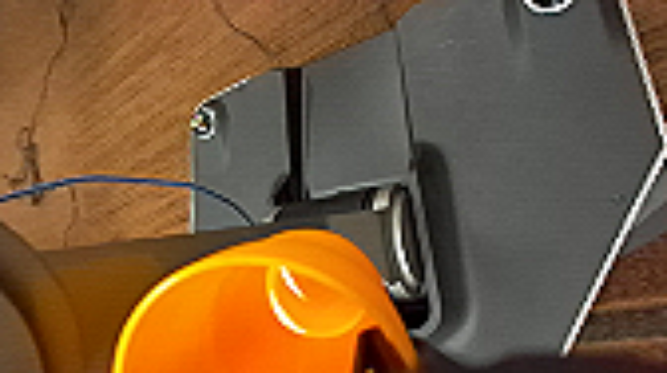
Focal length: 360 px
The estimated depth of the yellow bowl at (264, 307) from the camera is 16.2 cm.
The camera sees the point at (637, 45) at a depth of 34.2 cm.
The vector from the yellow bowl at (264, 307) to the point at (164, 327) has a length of 4.8 cm.
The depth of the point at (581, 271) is 33.9 cm.
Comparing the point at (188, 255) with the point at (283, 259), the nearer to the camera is the point at (283, 259).
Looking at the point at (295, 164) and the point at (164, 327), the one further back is the point at (295, 164).
